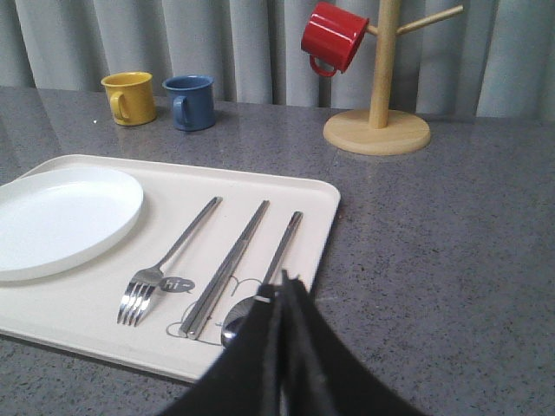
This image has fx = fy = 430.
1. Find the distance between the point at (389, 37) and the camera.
The point at (389, 37) sits 54.1 centimeters from the camera.
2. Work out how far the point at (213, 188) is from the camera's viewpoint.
The point at (213, 188) lies at roughly 49.1 centimeters from the camera.
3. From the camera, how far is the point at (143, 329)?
In camera coordinates, the point at (143, 329) has a depth of 31.7 centimeters.
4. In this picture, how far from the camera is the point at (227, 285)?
In camera coordinates, the point at (227, 285) has a depth of 35.4 centimeters.
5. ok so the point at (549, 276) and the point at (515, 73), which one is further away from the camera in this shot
As for the point at (549, 276) and the point at (515, 73), the farther away is the point at (515, 73).
